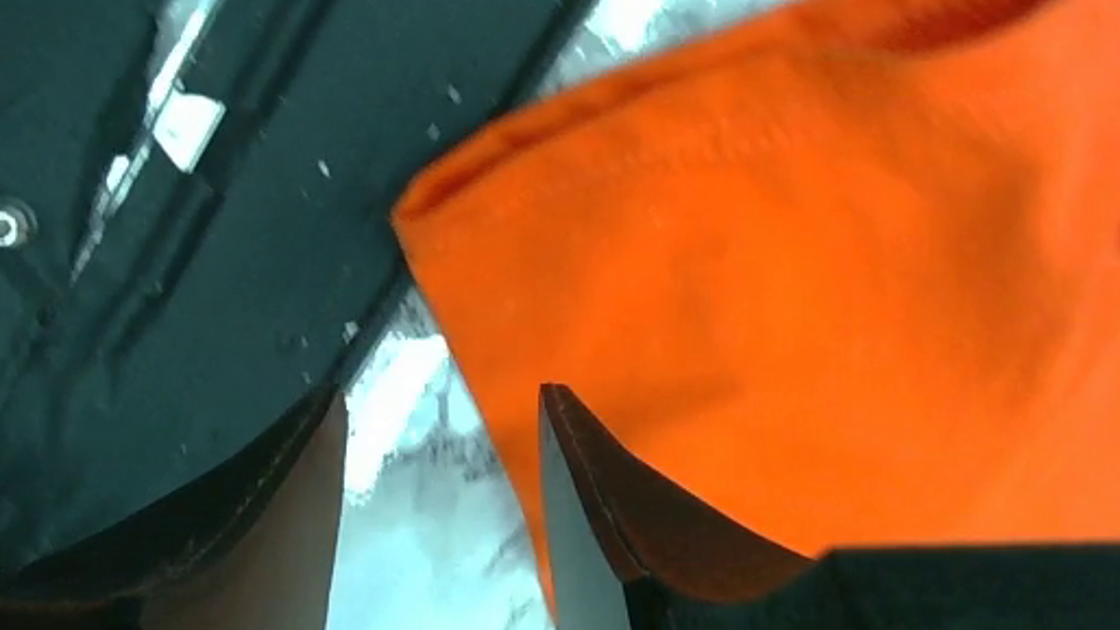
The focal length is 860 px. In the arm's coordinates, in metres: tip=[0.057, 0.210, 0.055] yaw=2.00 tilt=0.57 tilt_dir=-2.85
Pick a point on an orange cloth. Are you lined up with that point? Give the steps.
Orange cloth: at (833, 249)
Going straight down, the gripper lands at: (428, 322)
Error right in the image ≈ 0.093 m
Error up in the image ≈ 0.013 m
Image right, in the arm's axes = (cos(yaw), sin(yaw)) = (cos(2.00), sin(2.00)) = (-0.416, 0.909)
Image up, in the arm's axes = (-sin(yaw), cos(yaw)) = (-0.909, -0.416)
Move = error right * image right + error up * image up = 0.093 * (-0.416, 0.909) + 0.013 * (-0.909, -0.416) = (-0.051, 0.079) m
New position = tip + move = (0.057, 0.210) + (-0.051, 0.079) = (0.006, 0.289) m
Distance to move = sqrt((-0.051)^2 + 0.079^2) = 0.094 m
Lined up (within 0.02 m)? 0.094 >= 0.02, so no
